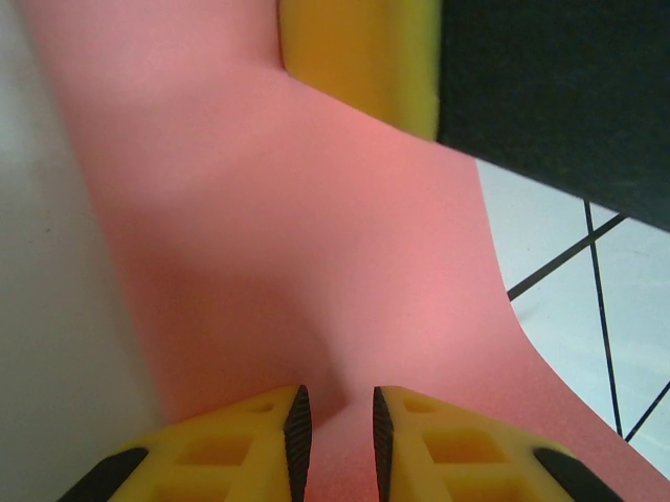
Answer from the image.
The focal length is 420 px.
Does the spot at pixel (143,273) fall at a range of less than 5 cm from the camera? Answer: no
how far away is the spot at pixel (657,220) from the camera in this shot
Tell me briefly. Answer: Around 4.5 cm.
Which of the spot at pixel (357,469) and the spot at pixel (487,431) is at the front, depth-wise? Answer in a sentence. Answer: The nearer one is the spot at pixel (487,431).
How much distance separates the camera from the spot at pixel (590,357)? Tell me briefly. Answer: Looks like 16.6 cm.
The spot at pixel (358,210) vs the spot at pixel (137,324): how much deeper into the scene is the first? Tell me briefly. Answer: 2.6 cm farther.
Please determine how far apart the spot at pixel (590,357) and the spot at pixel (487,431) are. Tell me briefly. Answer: approx 12.5 cm
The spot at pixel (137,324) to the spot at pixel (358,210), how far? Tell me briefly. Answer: Straight line: 5.5 cm.
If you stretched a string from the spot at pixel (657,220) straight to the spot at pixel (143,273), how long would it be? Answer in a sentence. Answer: They're about 7.7 cm apart.
